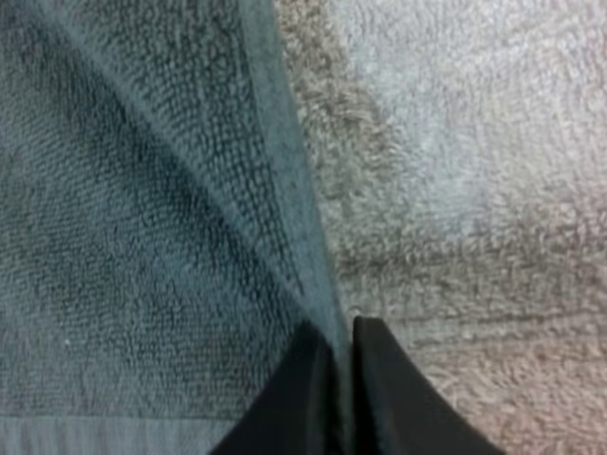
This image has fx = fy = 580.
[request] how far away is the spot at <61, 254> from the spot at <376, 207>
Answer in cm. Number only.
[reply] 9.1
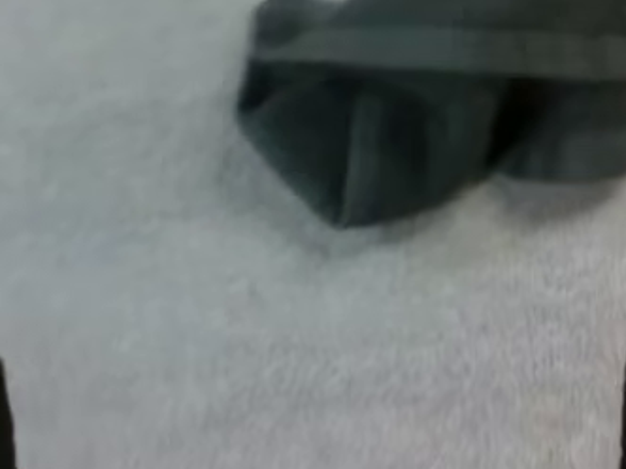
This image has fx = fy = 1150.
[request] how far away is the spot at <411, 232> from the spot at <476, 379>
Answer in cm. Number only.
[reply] 5.6
